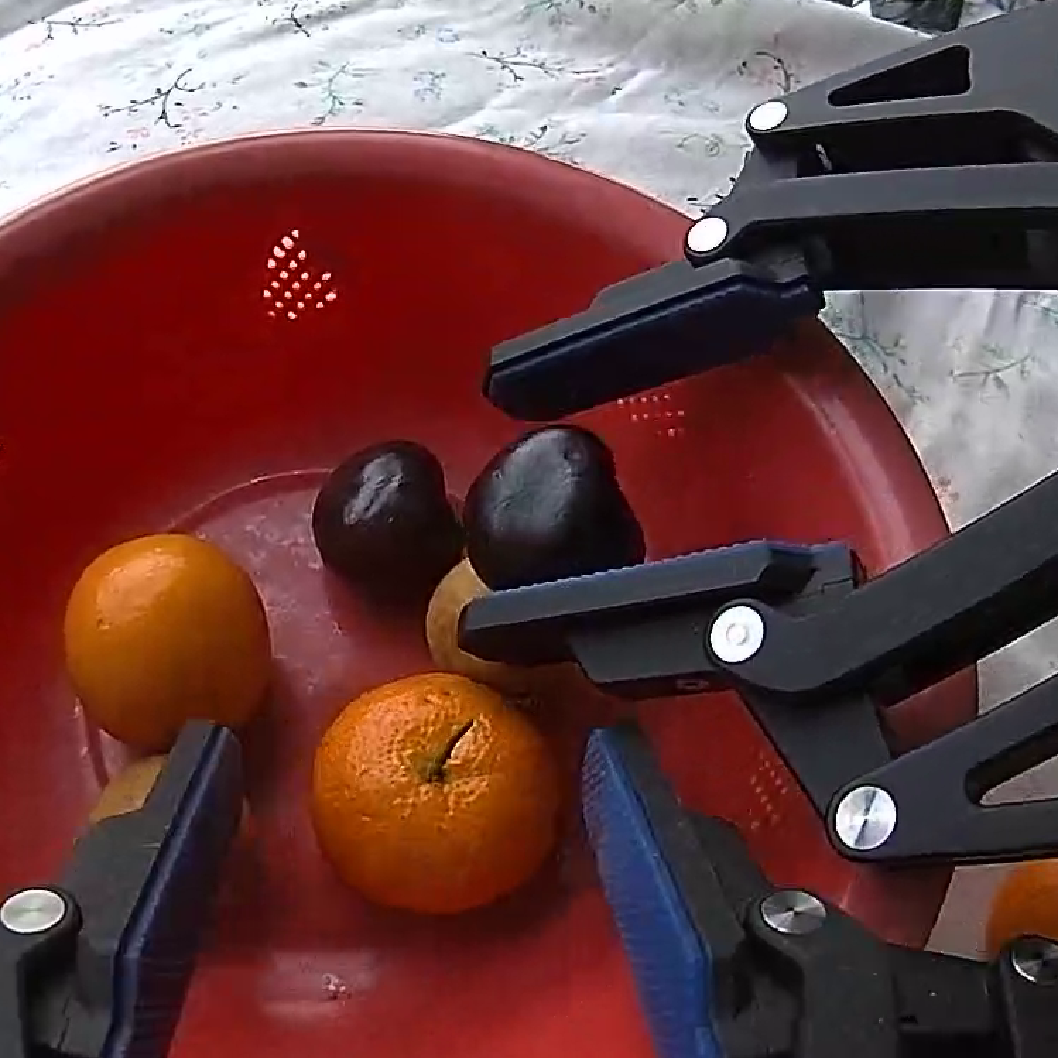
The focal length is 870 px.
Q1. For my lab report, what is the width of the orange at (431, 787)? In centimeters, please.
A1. Around 3.8 centimeters

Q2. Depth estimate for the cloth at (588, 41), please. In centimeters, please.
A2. Around 31.6 centimeters

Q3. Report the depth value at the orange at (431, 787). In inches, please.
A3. Around 5.0 inches

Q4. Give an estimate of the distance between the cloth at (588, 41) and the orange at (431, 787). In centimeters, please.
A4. Around 31.3 centimeters

